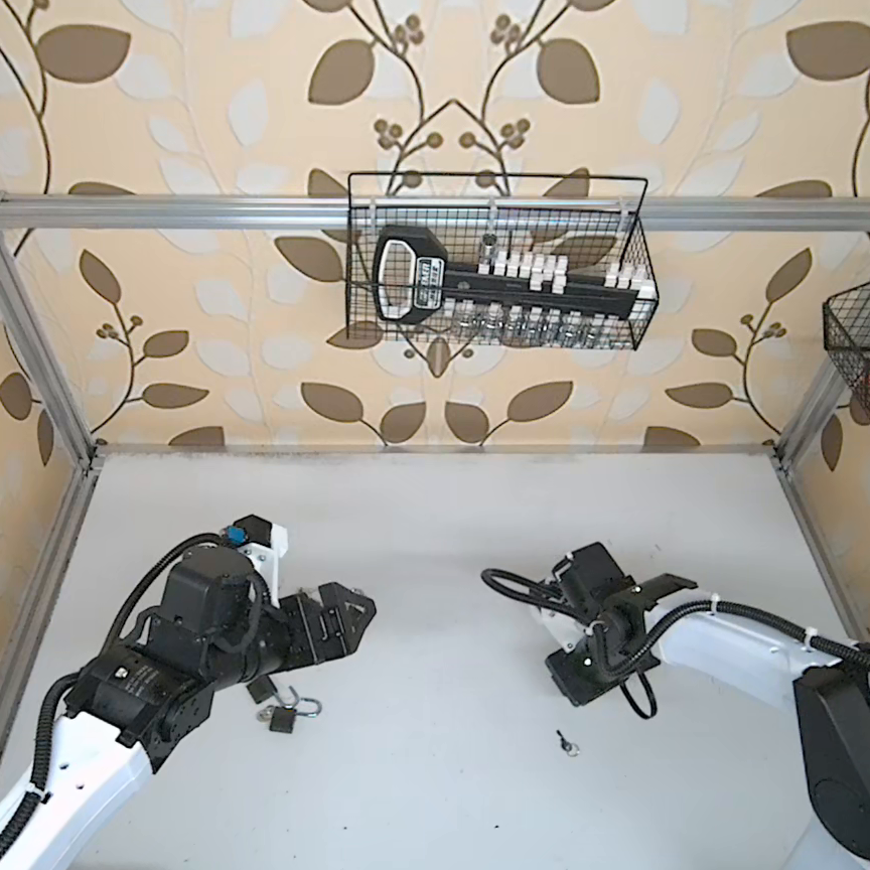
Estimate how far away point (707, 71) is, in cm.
83.0
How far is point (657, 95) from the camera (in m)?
0.849
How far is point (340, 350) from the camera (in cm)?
110.7
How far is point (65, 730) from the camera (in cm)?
50.0
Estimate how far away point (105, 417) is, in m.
1.235
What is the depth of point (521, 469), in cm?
120.8
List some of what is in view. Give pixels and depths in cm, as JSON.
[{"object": "back wire basket black", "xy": [435, 261], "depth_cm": 84.0}, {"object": "black tool rack with sockets", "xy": [518, 296], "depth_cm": 84.5}, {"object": "black padlock", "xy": [282, 720], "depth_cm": 92.5}]
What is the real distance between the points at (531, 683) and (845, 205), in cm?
72.1
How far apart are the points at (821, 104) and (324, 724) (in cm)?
93.8
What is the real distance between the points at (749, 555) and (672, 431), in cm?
26.0
